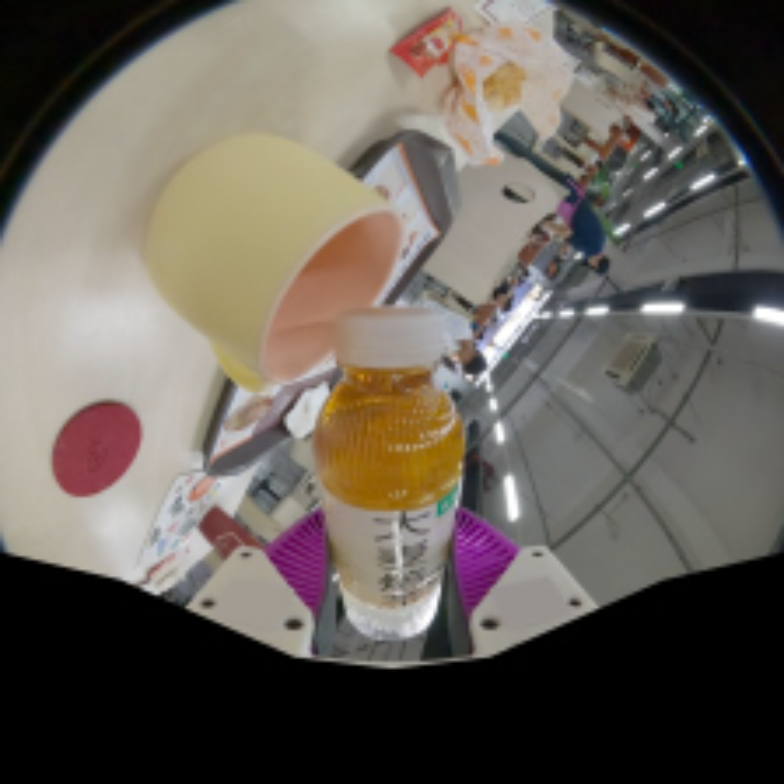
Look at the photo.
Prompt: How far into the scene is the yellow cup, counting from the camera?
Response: 75 millimetres

